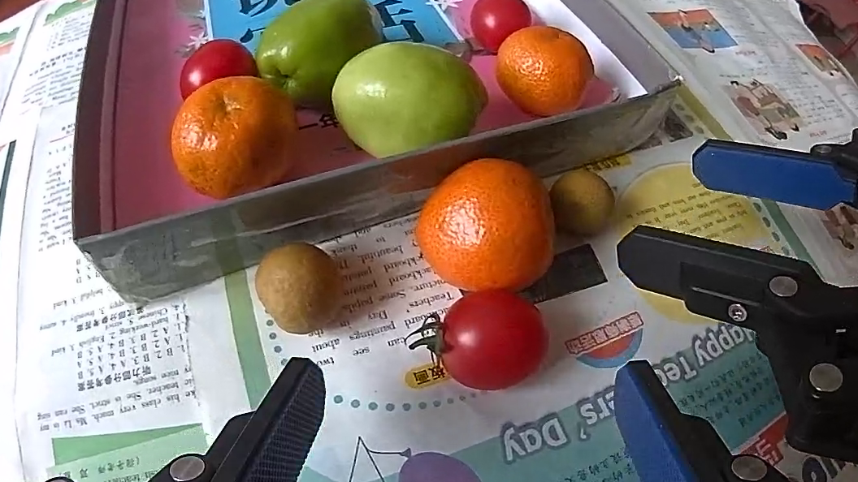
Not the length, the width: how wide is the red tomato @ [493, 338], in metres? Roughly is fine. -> Around 0.03m.
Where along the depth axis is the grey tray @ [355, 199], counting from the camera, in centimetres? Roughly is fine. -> Around 15cm.
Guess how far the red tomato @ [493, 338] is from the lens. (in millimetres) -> Around 133mm.
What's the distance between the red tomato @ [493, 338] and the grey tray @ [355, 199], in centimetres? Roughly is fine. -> Around 6cm.
